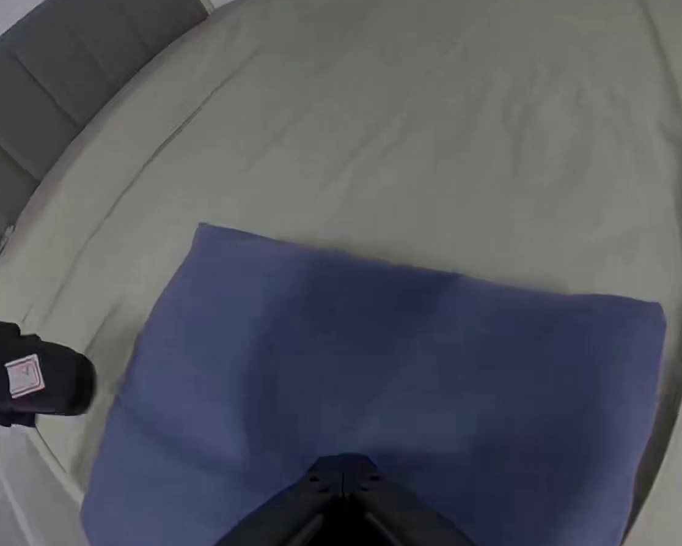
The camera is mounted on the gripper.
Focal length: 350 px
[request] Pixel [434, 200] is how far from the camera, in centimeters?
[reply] Looks like 19.0 cm.
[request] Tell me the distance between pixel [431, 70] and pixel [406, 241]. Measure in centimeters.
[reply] Somewhere around 18.9 cm.
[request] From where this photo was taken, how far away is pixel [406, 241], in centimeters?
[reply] About 18.1 cm from the camera.
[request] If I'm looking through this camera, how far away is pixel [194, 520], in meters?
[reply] Around 0.141 m.
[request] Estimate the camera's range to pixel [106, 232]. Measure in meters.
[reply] Its depth is about 0.298 m.
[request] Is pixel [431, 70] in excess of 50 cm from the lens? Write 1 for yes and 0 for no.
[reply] 0
